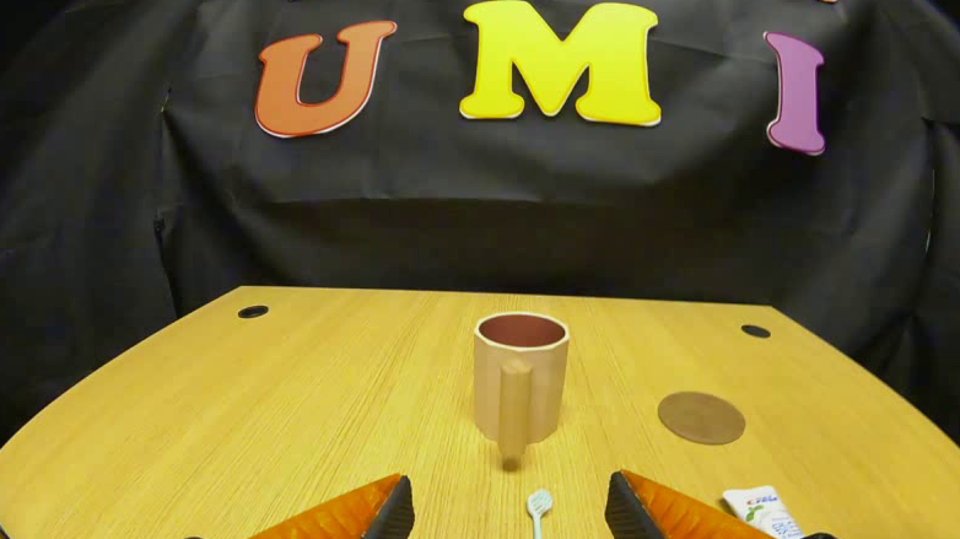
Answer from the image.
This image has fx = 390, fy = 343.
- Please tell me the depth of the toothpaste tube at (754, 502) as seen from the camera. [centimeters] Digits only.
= 21.5
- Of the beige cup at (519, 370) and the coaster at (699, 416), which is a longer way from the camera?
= coaster
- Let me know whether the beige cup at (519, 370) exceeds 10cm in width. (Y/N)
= N
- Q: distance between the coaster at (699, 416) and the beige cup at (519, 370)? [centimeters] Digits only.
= 21.2
